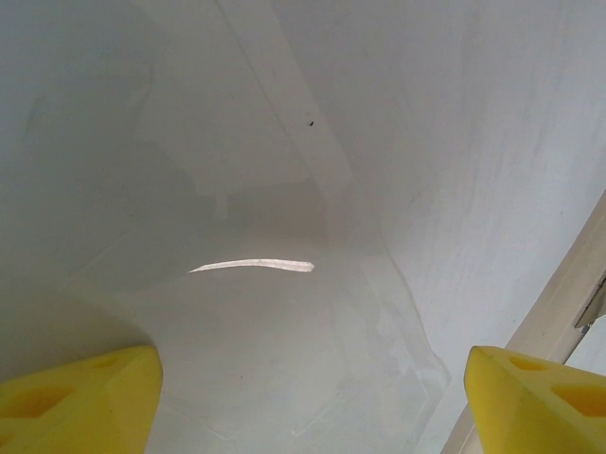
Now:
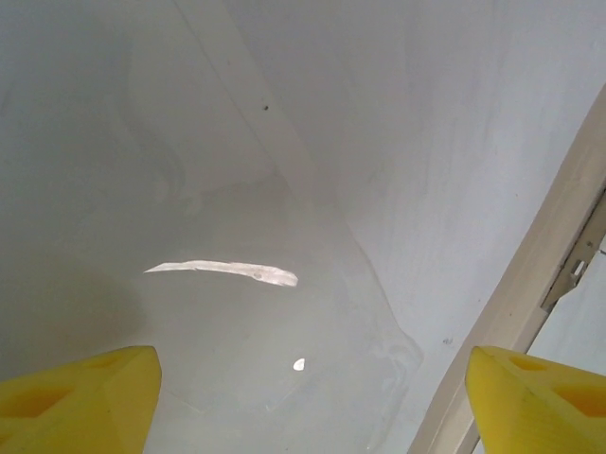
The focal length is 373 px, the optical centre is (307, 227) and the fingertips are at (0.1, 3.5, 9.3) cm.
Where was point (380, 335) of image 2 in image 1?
[411, 357]
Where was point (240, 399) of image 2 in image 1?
[265, 425]
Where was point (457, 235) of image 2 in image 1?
[498, 254]
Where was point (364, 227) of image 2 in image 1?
[402, 245]
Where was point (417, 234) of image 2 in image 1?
[456, 252]
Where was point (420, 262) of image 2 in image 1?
[458, 282]
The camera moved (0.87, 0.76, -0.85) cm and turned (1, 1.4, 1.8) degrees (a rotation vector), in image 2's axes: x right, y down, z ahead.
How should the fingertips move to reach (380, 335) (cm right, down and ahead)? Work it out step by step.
Match in image 1: (411, 357)
Lens distortion: small
Corrected for the turn = (411, 357) rotated by (-1, -1.4, -1.8) degrees = (406, 360)
Parallax in x = 406 - 380 = 26 px
Pixels from centre = 406 - 307 = 99 px
Depth = (focal length · move right - pixels from centre · move ahead) / parallax = (373 · 0.87 - 99 · (-0.85)) / 26 = (324.51 - (-84.15)) / 26 = 408.66 / 26 = 15.7 cm
Right of the camera = (x - centre x) · depth / focal length = (380 - 307) · 15.7 / 373 = 3.1 cm
Down from the camera = (y - centre y) · depth / focal length = (335 - 227) · 15.7 / 373 = 4.5 cm
Offset = (right, down, depth) - fingertips = (3.1, 4.5, 15.7) - (0.1, 3.5, 9.3) = (3.0, 1.0, 6.4) cm
If I closed now, would that point be between the fingertips? no
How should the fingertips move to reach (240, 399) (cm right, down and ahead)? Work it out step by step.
Match in image 1: (265, 425)
Lens distortion: small
Corrected for the turn = (265, 425) rotated by (-1, -1.4, -1.8) degrees = (262, 435)
Parallax in y = 435 - 399 = 36 px
Pixels from centre = 435 - 227 = 208 px
Depth = (focal length · move down - pixels from centre · move ahead) / parallax = (373 · 0.76 - 208 · (-0.85)) / 36 = (283.48 - (-176.8)) / 36 = 460.28 / 36 = 12.8 cm
Right of the camera = (x - centre x) · depth / focal length = (240 - 307) · 12.8 / 373 = -2.3 cm
Down from the camera = (y - centre y) · depth / focal length = (399 - 227) · 12.8 / 373 = 5.9 cm
Offset = (right, down, depth) - fingertips = (-2.3, 5.9, 12.8) - (0.1, 3.5, 9.3) = (-2.4, 2.4, 3.5) cm
If I closed now, would that point be between the fingertips? no
